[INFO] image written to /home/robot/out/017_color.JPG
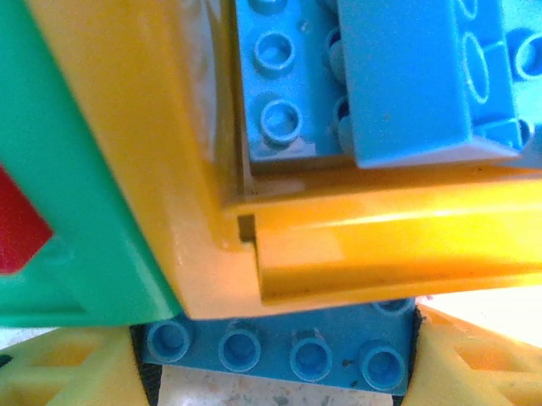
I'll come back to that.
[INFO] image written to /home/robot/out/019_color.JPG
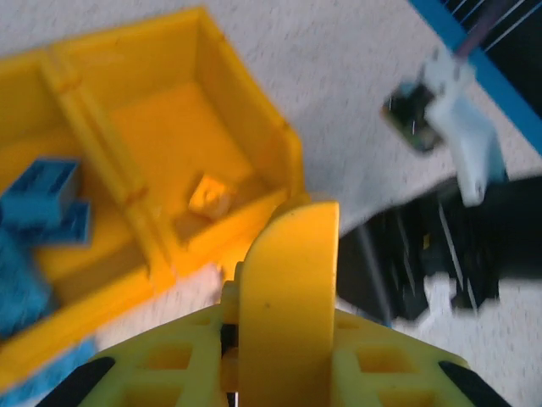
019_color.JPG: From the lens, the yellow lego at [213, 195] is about 28.4 cm away.
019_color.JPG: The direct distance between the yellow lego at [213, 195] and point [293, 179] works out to 7.2 cm.
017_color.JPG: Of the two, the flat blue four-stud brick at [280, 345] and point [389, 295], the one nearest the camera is point [389, 295].
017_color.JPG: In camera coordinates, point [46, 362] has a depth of 6.2 cm.
